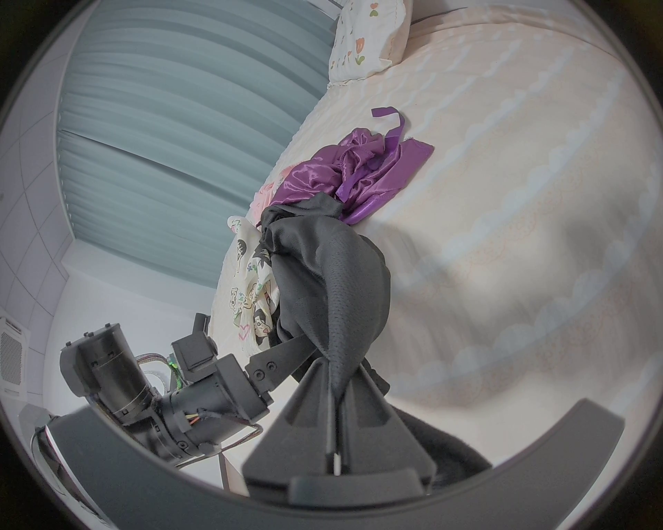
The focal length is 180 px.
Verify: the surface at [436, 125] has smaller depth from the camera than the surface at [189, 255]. yep
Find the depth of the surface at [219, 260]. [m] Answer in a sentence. The z-distance from the camera to the surface at [219, 260] is 2.1 m.
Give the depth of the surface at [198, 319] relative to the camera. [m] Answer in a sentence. The distance between the camera and the surface at [198, 319] comes out to 2.2 m.
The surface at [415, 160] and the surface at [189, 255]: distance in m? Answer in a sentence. The direct distance between the surface at [415, 160] and the surface at [189, 255] works out to 2.6 m.
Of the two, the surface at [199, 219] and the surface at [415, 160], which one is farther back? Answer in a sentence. Of the pair the surface at [199, 219] and the surface at [415, 160], the one farther out is the surface at [199, 219].
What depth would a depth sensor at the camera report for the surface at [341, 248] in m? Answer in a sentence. Seen from the camera, the surface at [341, 248] lies at a depth of 0.1 m.
